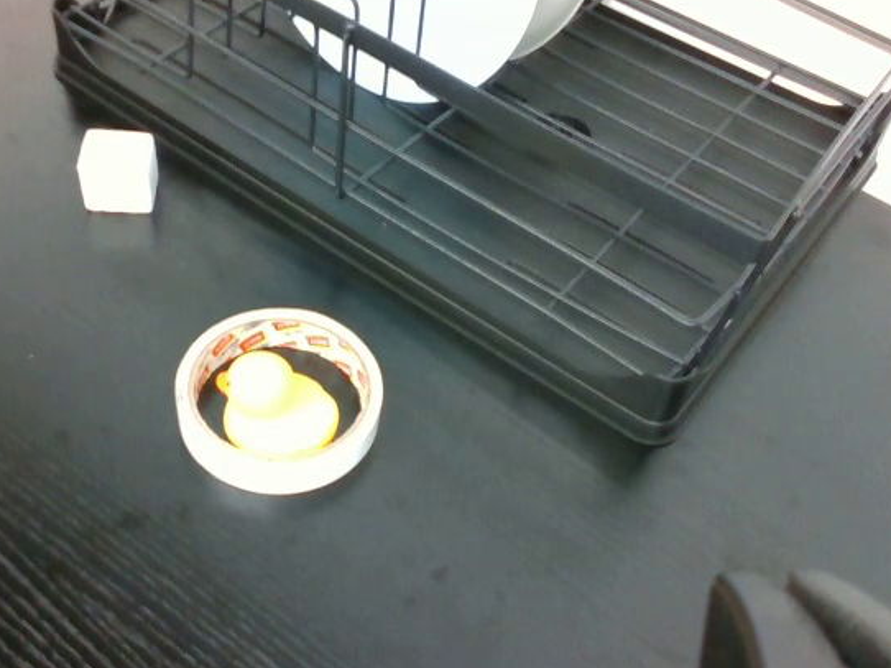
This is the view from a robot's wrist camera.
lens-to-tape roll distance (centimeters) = 49
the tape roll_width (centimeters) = 9
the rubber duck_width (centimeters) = 5
